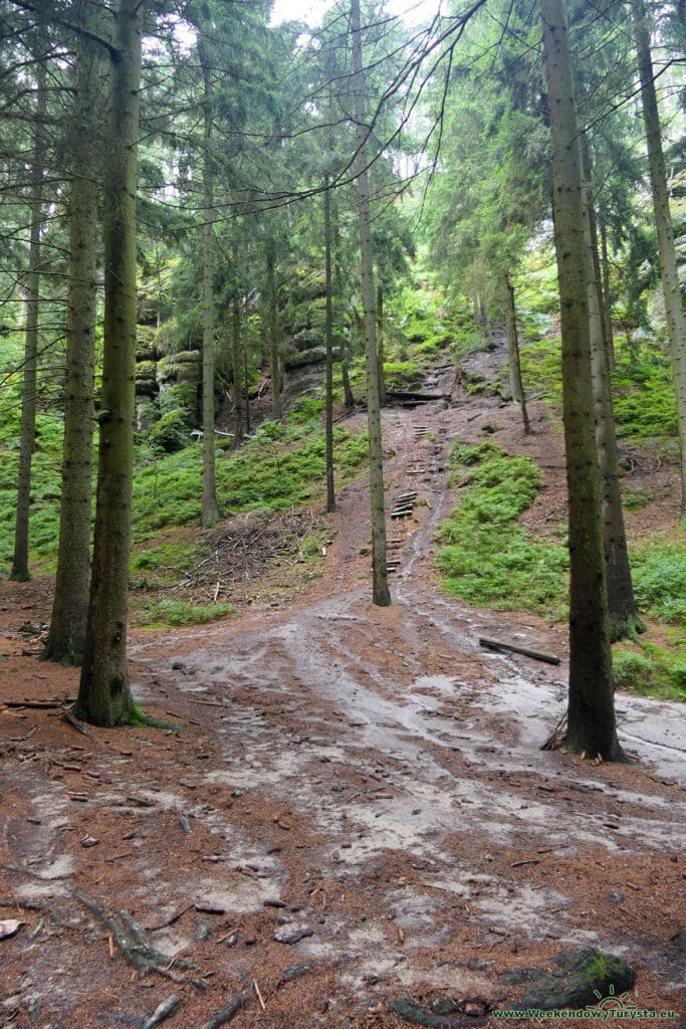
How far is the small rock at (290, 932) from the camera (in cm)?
240.8
